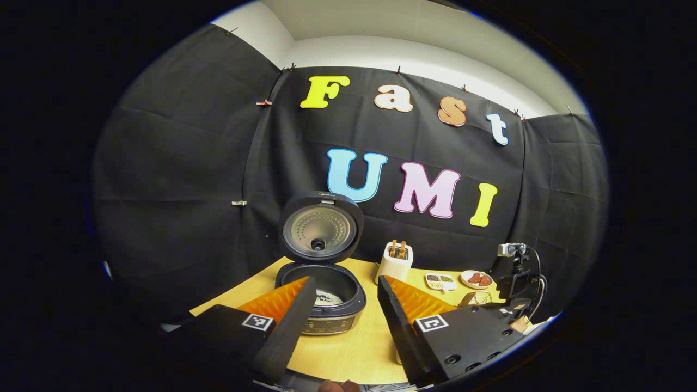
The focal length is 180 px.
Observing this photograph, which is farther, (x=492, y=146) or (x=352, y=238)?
(x=492, y=146)

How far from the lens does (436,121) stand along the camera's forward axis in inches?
34.33

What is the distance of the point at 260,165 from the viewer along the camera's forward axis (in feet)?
3.158

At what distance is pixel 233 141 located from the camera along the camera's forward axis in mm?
792

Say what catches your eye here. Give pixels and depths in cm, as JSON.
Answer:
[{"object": "open rice cooker", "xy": [321, 299], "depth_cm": 43.2}]

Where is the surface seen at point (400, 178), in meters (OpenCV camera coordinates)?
(0.280, -0.136, 0.918)

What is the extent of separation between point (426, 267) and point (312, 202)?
0.866 metres

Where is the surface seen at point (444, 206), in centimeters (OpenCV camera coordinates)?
(53.9, 4.1, 88.4)

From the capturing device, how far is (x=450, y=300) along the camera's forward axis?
1.675 ft

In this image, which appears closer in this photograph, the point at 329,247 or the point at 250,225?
the point at 329,247

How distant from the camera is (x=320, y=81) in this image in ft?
3.023

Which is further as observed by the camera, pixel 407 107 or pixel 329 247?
pixel 407 107

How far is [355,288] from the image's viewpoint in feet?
1.318

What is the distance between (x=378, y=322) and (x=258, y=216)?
919 mm

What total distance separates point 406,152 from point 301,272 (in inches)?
33.18

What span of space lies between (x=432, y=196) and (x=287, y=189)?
0.828 metres

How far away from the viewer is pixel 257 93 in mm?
843

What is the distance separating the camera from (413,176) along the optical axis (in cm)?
90.7
